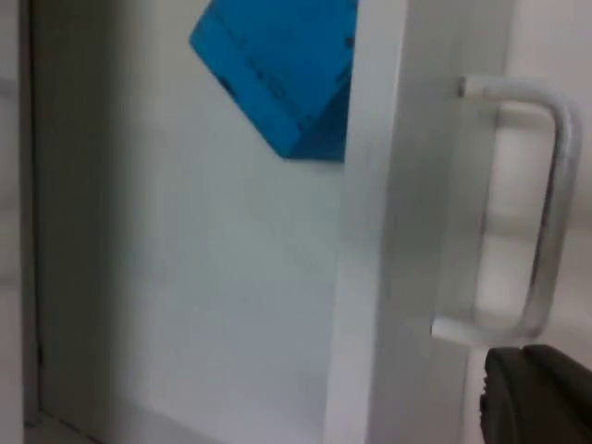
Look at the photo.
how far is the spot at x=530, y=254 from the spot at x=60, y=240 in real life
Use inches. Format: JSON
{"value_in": 10.9}
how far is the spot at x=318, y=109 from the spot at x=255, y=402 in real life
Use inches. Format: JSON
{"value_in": 6.0}
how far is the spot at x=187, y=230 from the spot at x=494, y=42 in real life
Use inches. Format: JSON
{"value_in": 6.5}
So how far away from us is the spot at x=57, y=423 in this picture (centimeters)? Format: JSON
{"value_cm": 36.3}
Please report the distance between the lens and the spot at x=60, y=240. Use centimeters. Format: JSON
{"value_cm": 34.7}
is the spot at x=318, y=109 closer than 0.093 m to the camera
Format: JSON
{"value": false}
